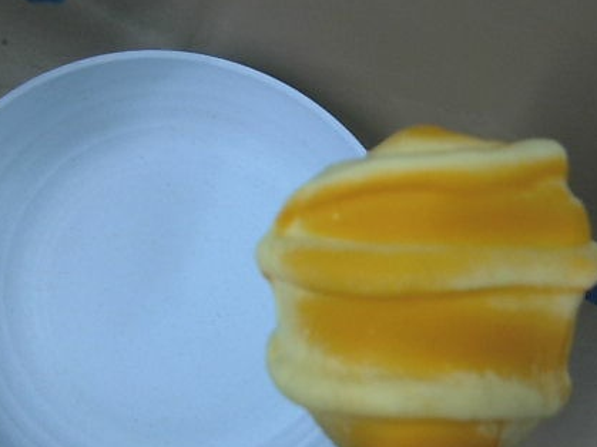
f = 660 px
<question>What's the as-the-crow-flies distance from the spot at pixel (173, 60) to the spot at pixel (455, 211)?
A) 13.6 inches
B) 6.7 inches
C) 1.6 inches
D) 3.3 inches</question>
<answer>B</answer>
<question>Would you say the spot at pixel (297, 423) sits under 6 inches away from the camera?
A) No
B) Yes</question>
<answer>A</answer>
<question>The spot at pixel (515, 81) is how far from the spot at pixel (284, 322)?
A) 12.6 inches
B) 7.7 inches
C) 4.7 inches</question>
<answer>B</answer>
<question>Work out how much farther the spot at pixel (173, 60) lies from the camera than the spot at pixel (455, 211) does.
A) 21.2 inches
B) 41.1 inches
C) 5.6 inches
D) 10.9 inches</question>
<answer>C</answer>
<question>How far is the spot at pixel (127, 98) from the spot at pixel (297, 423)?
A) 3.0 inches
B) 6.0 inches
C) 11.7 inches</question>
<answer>B</answer>
